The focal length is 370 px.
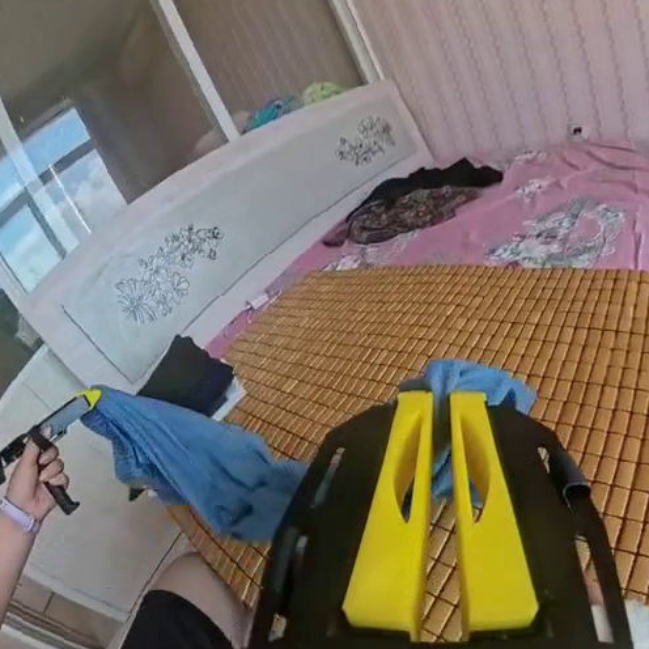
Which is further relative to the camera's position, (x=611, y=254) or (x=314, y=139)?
(x=314, y=139)

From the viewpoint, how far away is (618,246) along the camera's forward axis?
54.1cm

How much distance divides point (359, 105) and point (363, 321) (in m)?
1.125

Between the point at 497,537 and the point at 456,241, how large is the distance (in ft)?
2.910

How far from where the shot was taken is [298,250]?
1.303 meters

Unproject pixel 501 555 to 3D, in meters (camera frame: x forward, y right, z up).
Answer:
(0.053, 0.031, -0.043)

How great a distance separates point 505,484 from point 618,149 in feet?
4.583

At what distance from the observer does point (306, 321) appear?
912mm

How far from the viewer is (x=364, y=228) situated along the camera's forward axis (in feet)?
3.876

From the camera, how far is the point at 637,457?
26.2 centimetres

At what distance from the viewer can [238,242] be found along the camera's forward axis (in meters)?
1.191

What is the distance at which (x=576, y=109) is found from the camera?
1.071m

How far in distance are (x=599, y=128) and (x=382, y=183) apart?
2.868 ft

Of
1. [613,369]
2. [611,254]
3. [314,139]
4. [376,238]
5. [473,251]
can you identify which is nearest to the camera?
[613,369]

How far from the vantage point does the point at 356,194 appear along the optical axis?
4.651 feet

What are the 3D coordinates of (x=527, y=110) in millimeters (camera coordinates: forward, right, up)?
(1220, 739, 917)

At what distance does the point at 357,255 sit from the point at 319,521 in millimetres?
1049

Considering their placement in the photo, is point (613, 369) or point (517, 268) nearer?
point (613, 369)

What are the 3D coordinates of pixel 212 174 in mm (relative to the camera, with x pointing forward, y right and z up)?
(1139, -371, 471)

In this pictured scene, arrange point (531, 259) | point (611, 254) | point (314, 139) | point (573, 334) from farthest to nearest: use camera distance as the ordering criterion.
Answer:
point (314, 139)
point (531, 259)
point (611, 254)
point (573, 334)

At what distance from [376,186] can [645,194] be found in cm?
91.5

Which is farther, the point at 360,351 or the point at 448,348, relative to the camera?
the point at 360,351

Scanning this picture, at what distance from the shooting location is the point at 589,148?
1.010m
